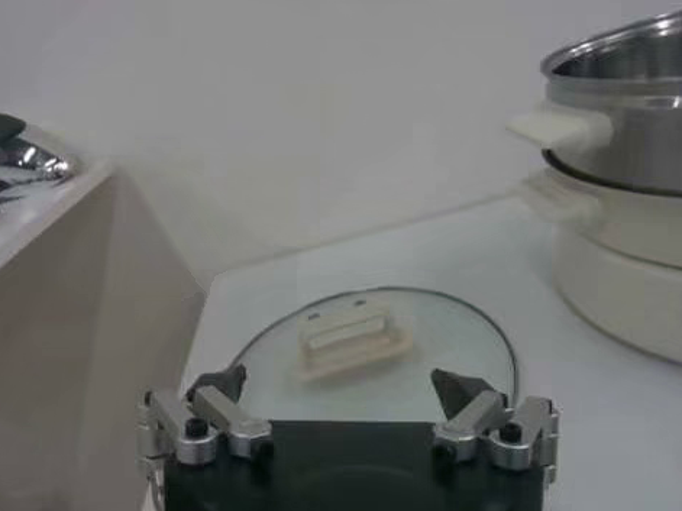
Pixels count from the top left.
How far from the camera would you say point column 68, row 42 is in m? 0.579
What's the depth to point column 643, row 207 in m? 0.330
What's the spatial distance between point column 241, row 213 and point column 643, row 207 in m? 0.506
So how far away from us is point column 481, row 151 in this picture in m? 0.685
Please determine whether point column 527, row 181 is closer to the camera than point column 23, row 100. yep
